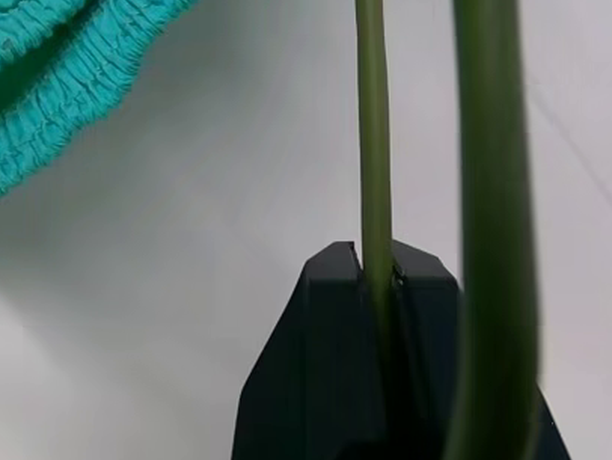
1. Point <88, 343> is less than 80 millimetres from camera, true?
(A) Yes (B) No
B
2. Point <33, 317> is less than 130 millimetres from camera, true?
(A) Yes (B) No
B
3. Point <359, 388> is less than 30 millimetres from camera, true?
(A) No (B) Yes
A
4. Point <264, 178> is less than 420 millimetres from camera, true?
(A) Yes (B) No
A
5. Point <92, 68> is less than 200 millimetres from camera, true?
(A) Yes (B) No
A
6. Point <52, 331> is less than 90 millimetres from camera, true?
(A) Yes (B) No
B
